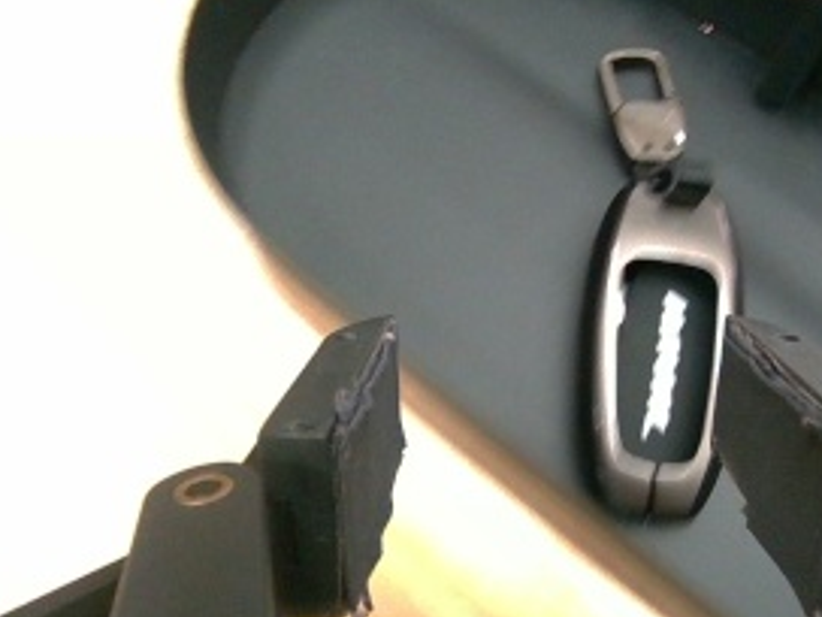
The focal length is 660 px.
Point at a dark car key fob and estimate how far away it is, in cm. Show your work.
Location: (663, 270)
Edge pixels: (663, 167), (663, 515)
Size in the image = 515 - 167 = 348 px
Actual size ~ 9.2 cm
Distance = focal length * actual size / size in the image = 660 * 9.2 / 348 = 17.4 cm
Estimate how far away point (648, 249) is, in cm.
17.3
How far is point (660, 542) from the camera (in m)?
0.167
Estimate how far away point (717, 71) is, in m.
0.214
